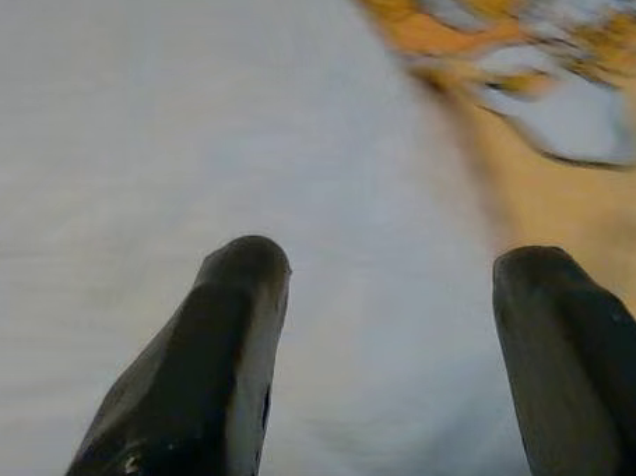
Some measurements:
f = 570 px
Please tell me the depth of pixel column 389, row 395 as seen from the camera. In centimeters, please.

It's 29.0 centimeters away.

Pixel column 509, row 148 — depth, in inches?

Approximately 15.4 inches.

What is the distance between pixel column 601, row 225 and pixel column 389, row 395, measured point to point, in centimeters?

My estimate is 18.1 centimeters.

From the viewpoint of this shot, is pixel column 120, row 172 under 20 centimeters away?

no

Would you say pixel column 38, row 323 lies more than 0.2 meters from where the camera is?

yes

